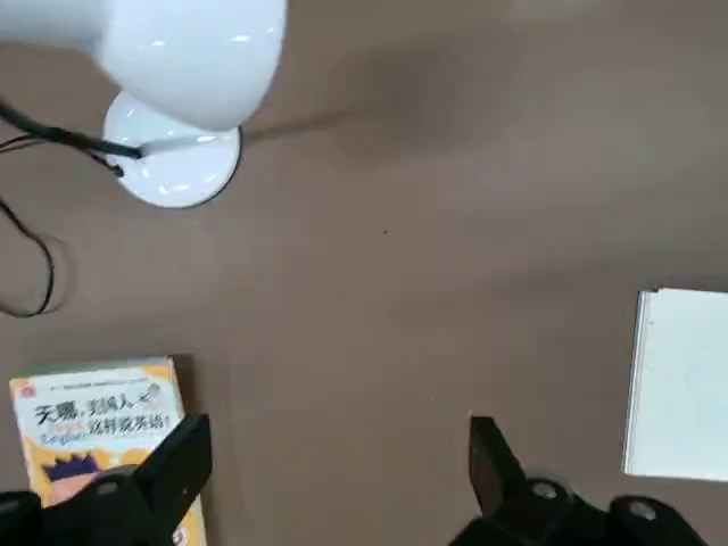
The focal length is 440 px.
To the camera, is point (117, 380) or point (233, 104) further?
point (117, 380)

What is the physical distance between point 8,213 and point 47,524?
52.1 cm

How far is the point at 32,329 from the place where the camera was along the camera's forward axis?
1.620ft

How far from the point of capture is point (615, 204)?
18.57 inches

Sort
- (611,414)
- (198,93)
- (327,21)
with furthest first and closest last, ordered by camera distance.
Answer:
(611,414) → (327,21) → (198,93)

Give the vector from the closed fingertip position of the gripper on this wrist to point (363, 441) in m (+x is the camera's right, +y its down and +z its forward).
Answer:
(0.005, 0.135, 0.346)

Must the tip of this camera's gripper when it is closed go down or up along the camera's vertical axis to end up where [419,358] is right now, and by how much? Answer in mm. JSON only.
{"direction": "down", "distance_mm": 38}

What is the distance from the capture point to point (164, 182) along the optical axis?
467mm

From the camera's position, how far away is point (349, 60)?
0.46 m

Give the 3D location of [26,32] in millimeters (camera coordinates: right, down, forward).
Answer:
(-134, -98, 174)

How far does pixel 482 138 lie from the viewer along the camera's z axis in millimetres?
466

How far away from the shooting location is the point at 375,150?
1.537ft

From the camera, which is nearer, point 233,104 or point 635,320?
point 233,104

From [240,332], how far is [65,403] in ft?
0.66

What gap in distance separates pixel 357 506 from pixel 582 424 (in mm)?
274

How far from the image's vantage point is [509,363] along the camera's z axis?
491 millimetres

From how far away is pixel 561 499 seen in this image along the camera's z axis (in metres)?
0.09

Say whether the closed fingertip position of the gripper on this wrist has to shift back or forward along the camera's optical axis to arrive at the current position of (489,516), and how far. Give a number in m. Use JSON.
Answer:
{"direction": "back", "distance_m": 0.074}

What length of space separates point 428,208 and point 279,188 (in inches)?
6.35

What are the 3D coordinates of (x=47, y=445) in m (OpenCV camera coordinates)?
(-0.348, 0.181, 0.477)

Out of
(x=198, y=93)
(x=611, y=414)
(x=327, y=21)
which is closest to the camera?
(x=198, y=93)

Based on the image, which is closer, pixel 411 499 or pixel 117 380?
pixel 117 380

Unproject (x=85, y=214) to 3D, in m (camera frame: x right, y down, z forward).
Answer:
(-0.307, -0.071, 0.480)

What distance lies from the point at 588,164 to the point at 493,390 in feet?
0.87

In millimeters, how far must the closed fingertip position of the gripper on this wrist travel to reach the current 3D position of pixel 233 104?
162

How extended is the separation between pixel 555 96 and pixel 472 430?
0.44m

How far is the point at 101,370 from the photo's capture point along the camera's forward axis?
470 millimetres
